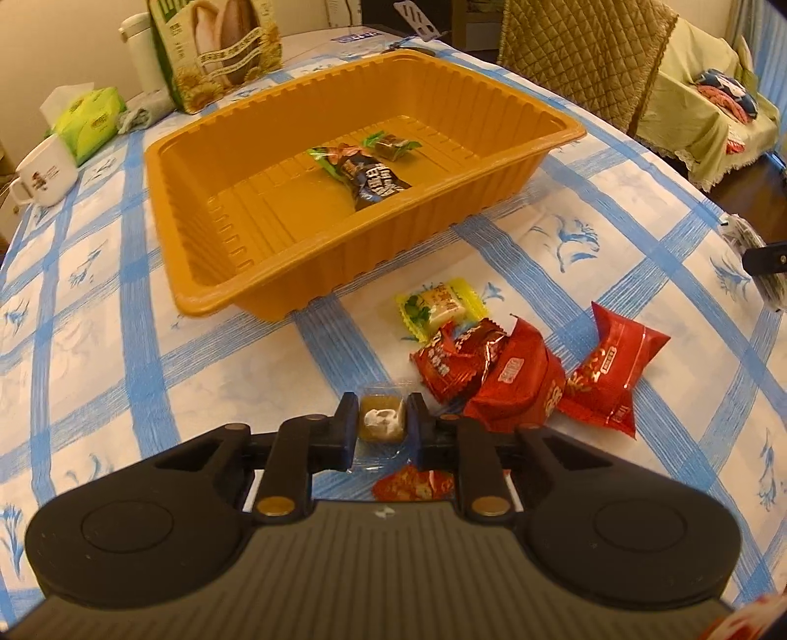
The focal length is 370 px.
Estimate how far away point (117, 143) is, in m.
0.417
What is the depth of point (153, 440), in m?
0.170
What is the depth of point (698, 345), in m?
0.179
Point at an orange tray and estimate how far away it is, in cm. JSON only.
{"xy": [255, 281], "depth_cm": 14.3}
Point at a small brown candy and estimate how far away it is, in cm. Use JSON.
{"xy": [381, 420], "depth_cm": 13.5}
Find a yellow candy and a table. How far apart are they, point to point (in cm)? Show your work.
Yellow candy: pixel (440, 308), depth ≈ 19.4 cm
Table: pixel (98, 345), depth ≈ 21.0 cm
Offset in the image plane ≈ 24.3 cm
Depth offset = 21.0 - 19.4 = 1.6 cm
Straight-line distance = √(offset in the image plane² + depth offset²) = √(24.3² + 1.6²) = 24.4 cm
